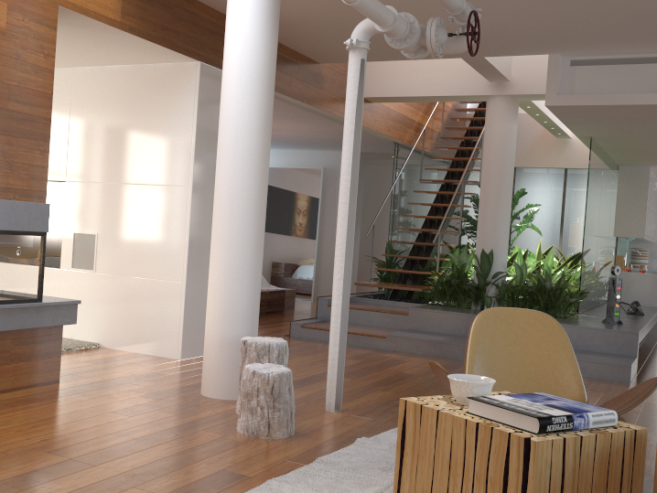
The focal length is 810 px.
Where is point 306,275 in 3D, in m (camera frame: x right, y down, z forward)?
(-0.35, 0.46, 12.70)

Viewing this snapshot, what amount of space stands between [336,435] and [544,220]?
9022mm

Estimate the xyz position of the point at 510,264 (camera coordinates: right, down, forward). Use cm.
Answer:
(205, 21, 932)

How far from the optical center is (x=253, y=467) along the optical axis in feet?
11.4

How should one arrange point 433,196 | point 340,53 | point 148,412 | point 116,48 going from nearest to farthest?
point 148,412, point 116,48, point 340,53, point 433,196

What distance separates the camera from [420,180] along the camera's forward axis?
1073 cm

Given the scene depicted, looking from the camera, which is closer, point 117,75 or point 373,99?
point 117,75

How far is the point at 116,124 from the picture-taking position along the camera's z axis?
21.1 ft

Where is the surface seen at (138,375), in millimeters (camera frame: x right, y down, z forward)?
(-1273, 865, 5374)

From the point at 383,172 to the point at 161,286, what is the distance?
26.1 ft

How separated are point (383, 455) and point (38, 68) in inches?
114

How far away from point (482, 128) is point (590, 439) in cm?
947

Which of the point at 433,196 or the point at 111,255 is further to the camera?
the point at 433,196

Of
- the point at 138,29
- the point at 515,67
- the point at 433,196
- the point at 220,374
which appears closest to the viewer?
the point at 220,374

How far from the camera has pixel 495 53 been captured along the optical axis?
7.17 meters

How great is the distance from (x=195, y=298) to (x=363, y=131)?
160 inches

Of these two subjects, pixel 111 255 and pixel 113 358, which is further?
pixel 111 255

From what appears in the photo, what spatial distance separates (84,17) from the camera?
16.3ft

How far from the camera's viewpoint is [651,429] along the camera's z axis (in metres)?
4.97

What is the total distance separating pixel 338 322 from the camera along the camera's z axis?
4.71 m

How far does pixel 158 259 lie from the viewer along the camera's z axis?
623 centimetres

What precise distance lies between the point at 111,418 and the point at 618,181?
9.09 meters

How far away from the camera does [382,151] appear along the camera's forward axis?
12.3 metres
